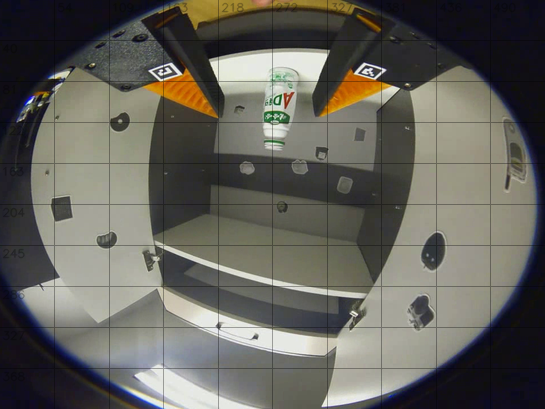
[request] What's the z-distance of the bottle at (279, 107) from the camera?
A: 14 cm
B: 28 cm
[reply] B
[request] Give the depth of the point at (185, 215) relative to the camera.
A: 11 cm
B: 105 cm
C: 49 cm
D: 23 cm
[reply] C
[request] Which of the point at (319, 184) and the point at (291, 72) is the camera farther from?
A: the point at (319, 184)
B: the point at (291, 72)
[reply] A
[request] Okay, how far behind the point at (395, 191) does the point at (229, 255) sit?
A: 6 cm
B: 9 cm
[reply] B
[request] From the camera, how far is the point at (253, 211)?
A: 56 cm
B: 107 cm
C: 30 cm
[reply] A
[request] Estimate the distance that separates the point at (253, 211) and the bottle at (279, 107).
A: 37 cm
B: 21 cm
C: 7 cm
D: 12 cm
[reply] A
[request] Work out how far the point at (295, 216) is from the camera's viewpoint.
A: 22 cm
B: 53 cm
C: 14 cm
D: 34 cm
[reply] B
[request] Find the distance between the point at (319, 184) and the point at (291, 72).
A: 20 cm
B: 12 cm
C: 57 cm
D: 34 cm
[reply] D
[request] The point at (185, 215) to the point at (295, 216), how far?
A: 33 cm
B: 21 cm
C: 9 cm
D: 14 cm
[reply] A
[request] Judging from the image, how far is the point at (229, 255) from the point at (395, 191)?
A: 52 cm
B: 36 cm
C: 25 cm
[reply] B
